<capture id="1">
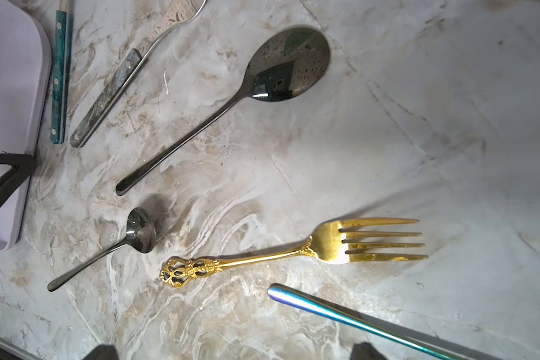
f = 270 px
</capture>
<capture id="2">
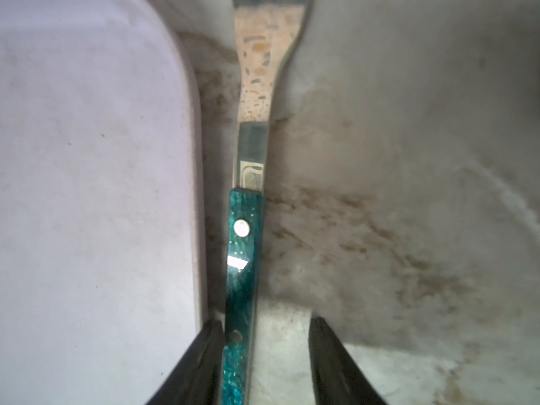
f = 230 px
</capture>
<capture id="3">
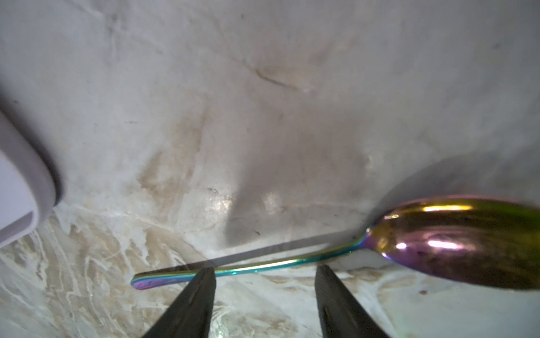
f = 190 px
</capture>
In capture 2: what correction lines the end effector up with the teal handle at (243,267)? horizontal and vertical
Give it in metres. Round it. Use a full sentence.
To center the teal handle at (243,267) on the tool axis, the gripper moves 0.01 metres left and 0.03 metres up.
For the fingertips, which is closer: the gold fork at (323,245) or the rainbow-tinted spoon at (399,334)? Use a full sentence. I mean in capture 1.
From the fingertips, the nearer of the gold fork at (323,245) and the rainbow-tinted spoon at (399,334) is the gold fork.
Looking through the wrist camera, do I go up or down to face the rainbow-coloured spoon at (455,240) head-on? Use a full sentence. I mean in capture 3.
Going by the hand-eye camera, the hand must shift toward the rainbow-coloured spoon at (455,240) up.
